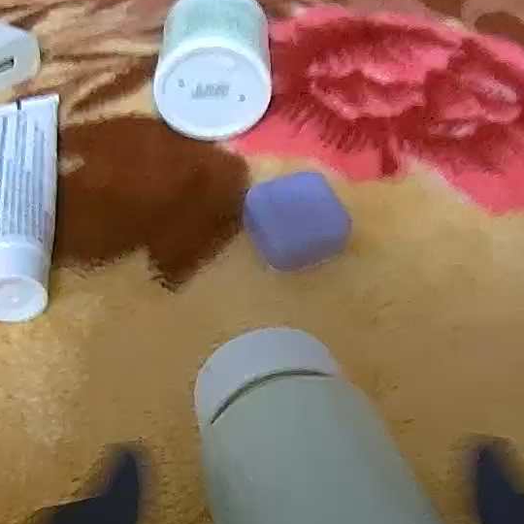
Scanning the photo from its left edge to its right, does the centre come after or before the pink flower at column 374, row 93? Answer: before
Swinging the camera left or right would put the pink flower at column 374, row 93 farther from the centre of view. Which is it? Answer: left
